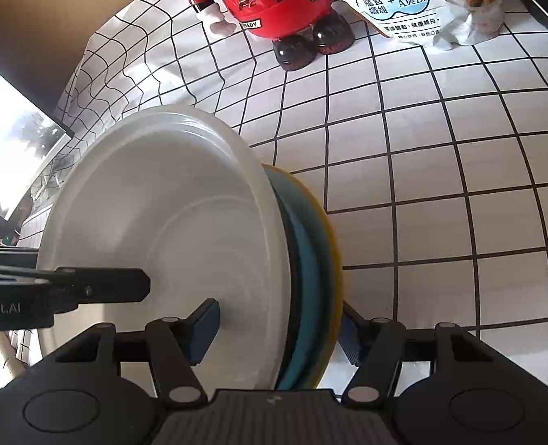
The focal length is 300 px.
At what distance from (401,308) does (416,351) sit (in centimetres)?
8.2

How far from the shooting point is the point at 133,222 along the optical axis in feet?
0.49

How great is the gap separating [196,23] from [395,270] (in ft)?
1.24

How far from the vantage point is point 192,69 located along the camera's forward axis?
35.1 cm

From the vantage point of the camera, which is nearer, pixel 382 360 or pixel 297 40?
pixel 382 360

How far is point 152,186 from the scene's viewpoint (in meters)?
0.14

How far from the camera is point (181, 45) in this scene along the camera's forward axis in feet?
1.12

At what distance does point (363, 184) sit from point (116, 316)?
0.576ft

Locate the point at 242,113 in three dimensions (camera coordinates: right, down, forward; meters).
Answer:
(-0.033, -0.117, 0.310)

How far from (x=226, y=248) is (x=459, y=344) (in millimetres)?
108

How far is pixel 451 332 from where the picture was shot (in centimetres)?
7.4

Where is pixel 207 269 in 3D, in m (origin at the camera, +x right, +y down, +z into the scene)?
(-0.034, 0.024, 0.149)

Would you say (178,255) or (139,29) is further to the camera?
(139,29)

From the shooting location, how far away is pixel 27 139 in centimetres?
42.1

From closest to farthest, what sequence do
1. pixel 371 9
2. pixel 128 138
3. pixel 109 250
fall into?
pixel 128 138 → pixel 109 250 → pixel 371 9

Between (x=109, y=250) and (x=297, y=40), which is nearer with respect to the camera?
(x=109, y=250)

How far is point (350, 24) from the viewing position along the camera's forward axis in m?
0.28

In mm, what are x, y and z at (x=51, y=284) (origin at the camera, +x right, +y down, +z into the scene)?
(-92, 25, 98)

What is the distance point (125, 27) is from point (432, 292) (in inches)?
19.02

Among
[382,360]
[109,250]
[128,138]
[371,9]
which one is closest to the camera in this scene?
[382,360]

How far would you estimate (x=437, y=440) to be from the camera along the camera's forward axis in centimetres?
3.7

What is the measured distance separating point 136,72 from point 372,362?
0.46 meters

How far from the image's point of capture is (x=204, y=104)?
14.39 inches
